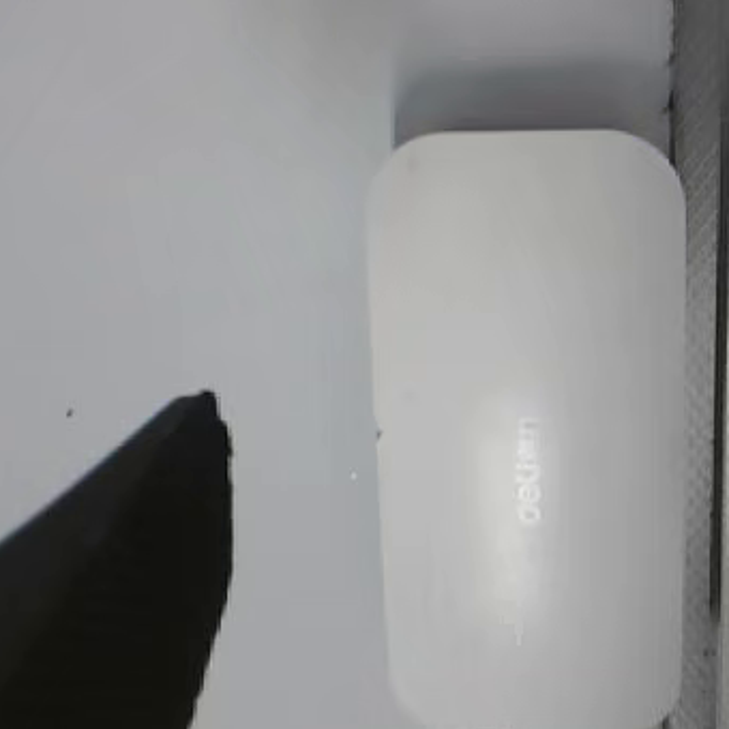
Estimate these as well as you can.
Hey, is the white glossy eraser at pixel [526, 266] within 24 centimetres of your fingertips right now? yes
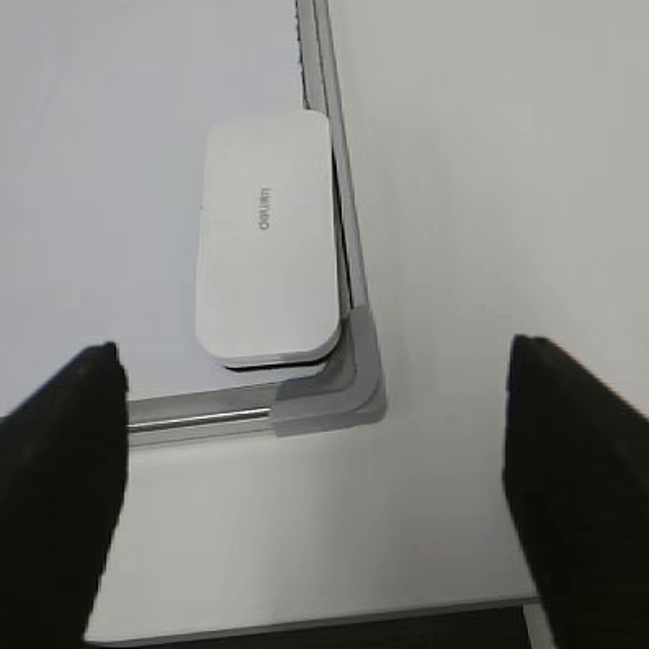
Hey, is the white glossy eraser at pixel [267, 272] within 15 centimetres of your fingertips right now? no
